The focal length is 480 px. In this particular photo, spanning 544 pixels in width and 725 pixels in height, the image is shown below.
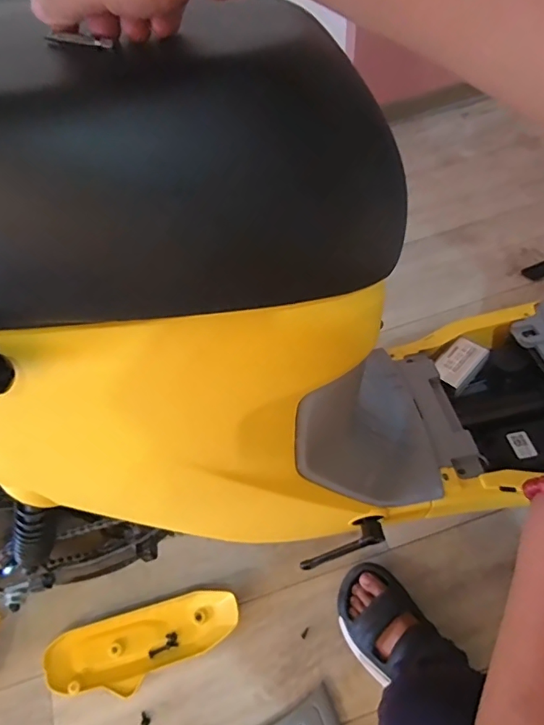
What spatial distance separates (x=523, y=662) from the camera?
0.274 metres

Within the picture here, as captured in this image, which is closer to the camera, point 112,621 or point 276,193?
point 276,193

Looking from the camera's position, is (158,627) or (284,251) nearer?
(284,251)

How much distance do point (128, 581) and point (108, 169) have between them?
751 mm

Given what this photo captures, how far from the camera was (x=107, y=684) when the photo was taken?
73.1cm

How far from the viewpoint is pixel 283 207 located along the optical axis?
0.977 ft

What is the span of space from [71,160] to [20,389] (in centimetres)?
15.1

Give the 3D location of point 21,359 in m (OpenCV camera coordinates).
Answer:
(-0.160, -0.002, 0.308)

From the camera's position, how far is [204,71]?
25.8cm

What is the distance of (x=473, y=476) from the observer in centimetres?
58.9

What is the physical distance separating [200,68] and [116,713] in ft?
2.754

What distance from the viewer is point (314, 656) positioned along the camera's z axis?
0.746 meters

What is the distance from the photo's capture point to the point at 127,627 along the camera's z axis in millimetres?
772

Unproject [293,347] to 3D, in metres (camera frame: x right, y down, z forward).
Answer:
(0.015, -0.010, 0.336)

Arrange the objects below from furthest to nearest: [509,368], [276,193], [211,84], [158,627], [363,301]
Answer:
[158,627] → [509,368] → [363,301] → [276,193] → [211,84]

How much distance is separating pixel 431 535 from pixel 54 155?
31.27 inches

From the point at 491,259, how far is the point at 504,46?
3.322 feet

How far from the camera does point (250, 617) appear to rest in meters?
0.781

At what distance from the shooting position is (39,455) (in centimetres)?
37.9

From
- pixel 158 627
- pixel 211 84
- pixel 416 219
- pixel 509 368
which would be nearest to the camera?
pixel 211 84

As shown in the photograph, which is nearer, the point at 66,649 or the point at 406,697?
the point at 406,697

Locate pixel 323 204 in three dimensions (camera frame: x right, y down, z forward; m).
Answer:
(0.032, -0.099, 0.300)

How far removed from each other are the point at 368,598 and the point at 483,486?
0.295 metres
